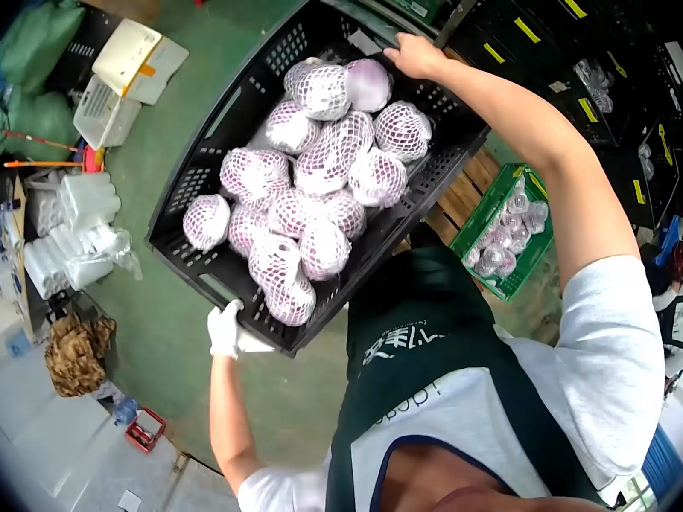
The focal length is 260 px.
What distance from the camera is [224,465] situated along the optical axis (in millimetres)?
289

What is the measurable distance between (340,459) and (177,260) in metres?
0.46

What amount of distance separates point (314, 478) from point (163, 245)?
0.49 meters

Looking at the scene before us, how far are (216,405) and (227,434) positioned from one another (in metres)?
0.06

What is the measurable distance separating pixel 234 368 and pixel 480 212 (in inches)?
47.79

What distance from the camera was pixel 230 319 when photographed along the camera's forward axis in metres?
0.45

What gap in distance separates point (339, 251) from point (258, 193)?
200 millimetres

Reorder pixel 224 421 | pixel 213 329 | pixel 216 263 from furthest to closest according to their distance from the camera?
pixel 216 263 → pixel 213 329 → pixel 224 421

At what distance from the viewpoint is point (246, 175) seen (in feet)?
1.53

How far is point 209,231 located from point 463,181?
1188mm

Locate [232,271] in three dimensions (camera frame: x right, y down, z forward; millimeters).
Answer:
(-252, 36, 573)

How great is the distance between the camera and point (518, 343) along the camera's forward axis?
0.752ft

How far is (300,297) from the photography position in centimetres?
51.6

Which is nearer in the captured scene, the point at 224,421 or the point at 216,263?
the point at 224,421

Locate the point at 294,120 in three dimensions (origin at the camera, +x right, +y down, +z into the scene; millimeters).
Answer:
(-91, -261, 450)

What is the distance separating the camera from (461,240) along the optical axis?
1185mm

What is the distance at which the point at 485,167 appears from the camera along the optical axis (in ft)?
3.83

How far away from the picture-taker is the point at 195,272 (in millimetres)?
476

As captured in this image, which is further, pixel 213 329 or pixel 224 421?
pixel 213 329

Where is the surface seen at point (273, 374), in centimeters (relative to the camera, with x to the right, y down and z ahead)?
(-47.8, 83.2, 167.5)

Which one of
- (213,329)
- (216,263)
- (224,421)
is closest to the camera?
(224,421)

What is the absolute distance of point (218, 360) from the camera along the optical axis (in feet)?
1.33
